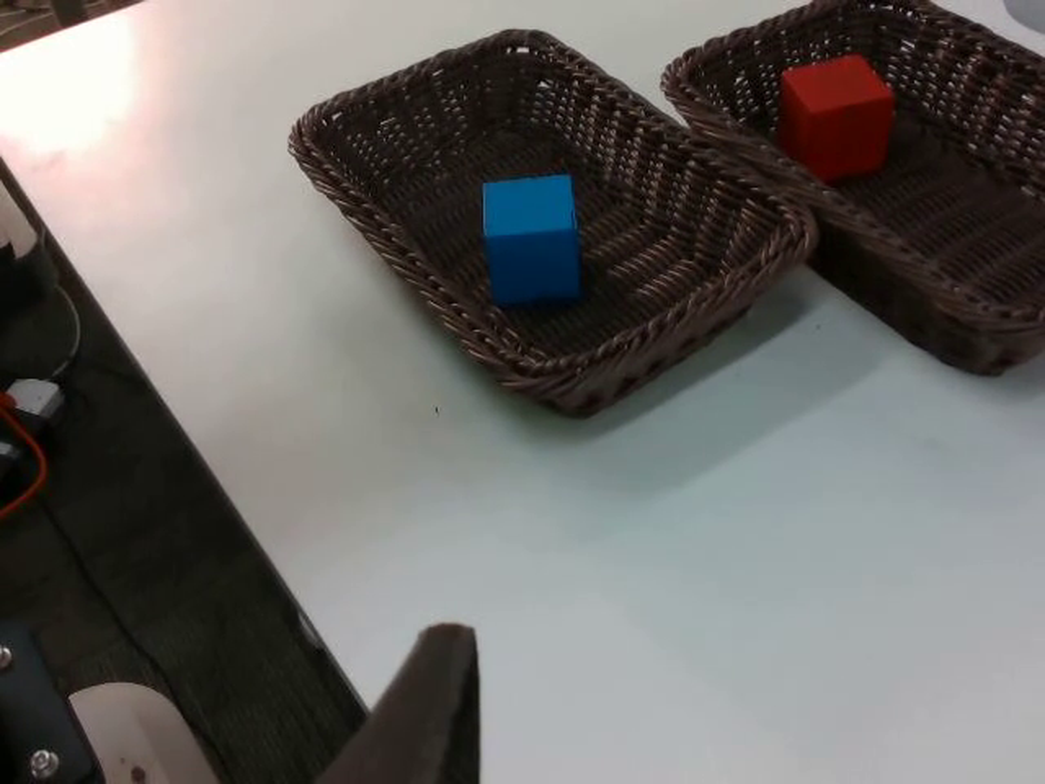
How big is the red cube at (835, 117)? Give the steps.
Real span ≈ 6.8 cm
Opposite edges: (823, 63), (848, 176)
Span in pixels = √((848 − 823)² + (176 − 63)²) = 116 px
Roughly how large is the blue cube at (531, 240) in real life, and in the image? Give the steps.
Real span ≈ 6.8 cm
Opposite edges: (525, 178), (537, 302)
Span in pixels = √((537 − 525)² + (302 − 178)²) = 125 px
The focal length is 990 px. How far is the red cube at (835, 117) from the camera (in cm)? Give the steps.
Depth = focal length × real span / span in pixels = 990 × 6.8 / 116 = 58.0 cm
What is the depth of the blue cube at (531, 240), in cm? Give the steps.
Depth = focal length × real span / span in pixels = 990 × 6.8 / 125 = 53.9 cm
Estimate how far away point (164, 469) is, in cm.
151.8
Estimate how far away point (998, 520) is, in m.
0.46
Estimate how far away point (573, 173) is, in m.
0.64
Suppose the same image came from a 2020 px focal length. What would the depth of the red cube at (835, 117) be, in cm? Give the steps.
Depth = focal length × real span / span in pixels = 2020 × 6.8 / 116 = 118.4 cm
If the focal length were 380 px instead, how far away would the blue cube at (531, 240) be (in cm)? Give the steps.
Depth = focal length × real span / span in pixels = 380 × 6.8 / 125 = 20.7 cm
